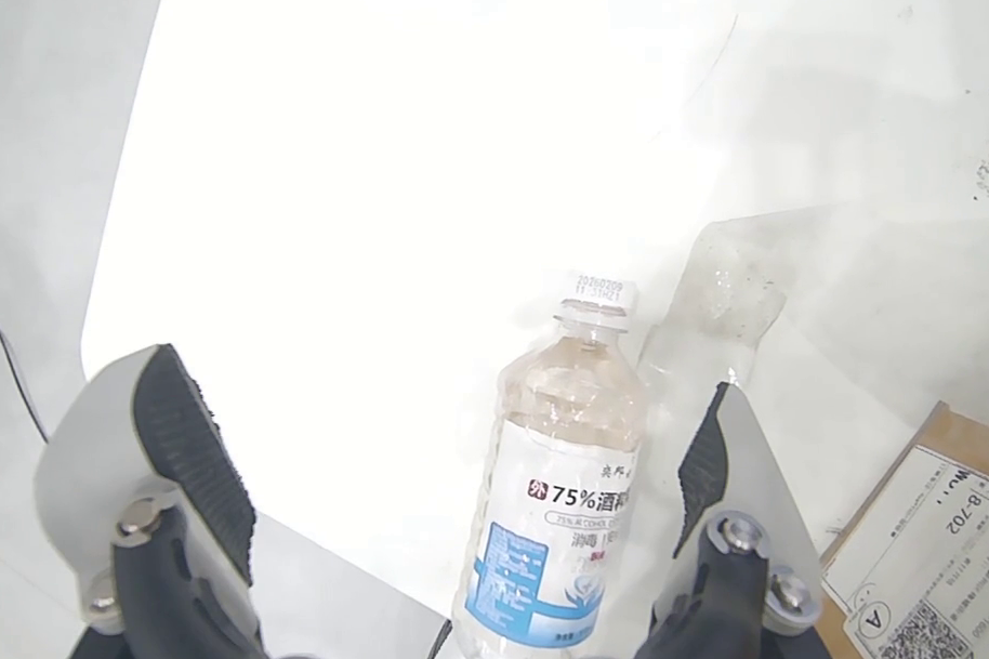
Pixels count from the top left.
Operator: Determine whether the white-and-blue label at <555, 506> is narrower than 30 mm. (yes/no)
Robot: No
Operator: Say how far the box at <988, 625> is from the white-and-blue label at <555, 506>. [millimetres] Tell me briefly.
Robot: Somewhere around 141 mm.
Operator: How far off is the bottle at <570, 419> from the blue label at <508, 602> in millimetres? Tell me briefly.
Robot: Roughly 82 mm in a straight line.
